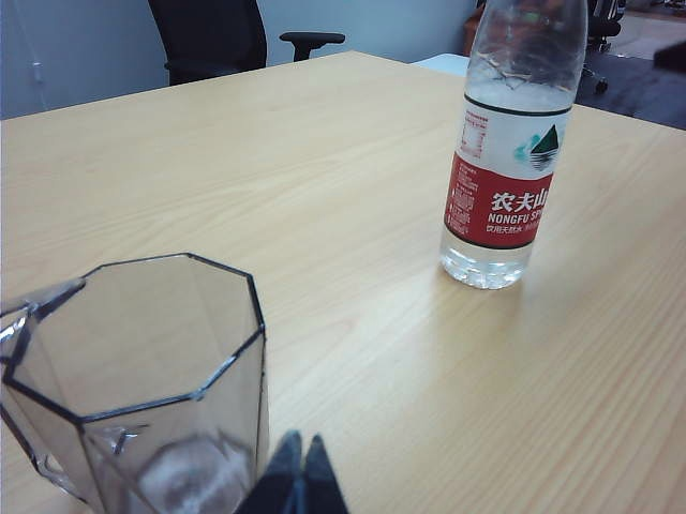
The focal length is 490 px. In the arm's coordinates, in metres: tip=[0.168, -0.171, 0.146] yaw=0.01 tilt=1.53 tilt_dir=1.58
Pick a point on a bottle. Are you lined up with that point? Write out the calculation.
Bottle: at (515, 161)
Going straight down, the gripper lands: below the picture
Error right in the picture ≈ 0.104 m
Error up in the picture ≈ 0.218 m
Picture right, in the arm's axes = (cos(yaw), sin(yaw)) = (cos(0.01), sin(0.01)) = (1.000, 0.010)
Picture up, in the arm's axes = (-sin(yaw), cos(yaw)) = (-0.010, 1.000)
Move = error right × picture right + error up × picture up = 0.104 × (1.000, 0.010) + 0.218 × (-0.010, 1.000) = (0.102, 0.219) m
Target = tip + move = (0.168, -0.171) + (0.102, 0.219) = (0.270, 0.048) m
Length of the move = √(0.102² + 0.219²) = 0.242 m
Lined up (within 0.02 m)? 0.242 ≥ 0.02, so no
